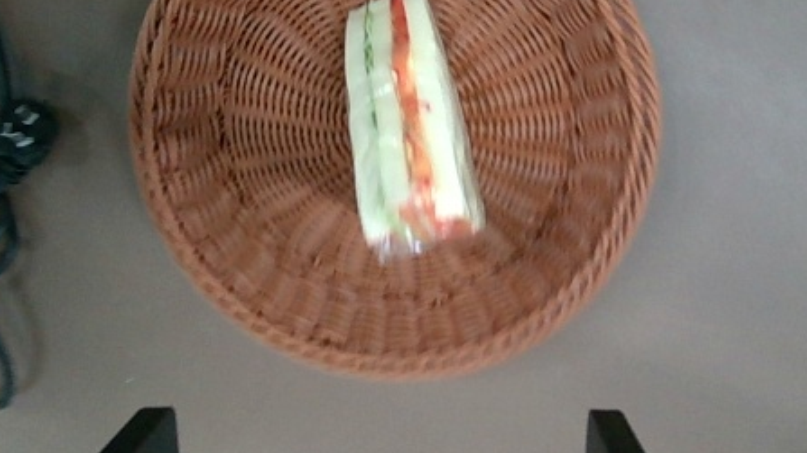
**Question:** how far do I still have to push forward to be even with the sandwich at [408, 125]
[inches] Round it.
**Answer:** 7

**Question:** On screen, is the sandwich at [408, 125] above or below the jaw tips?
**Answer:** above

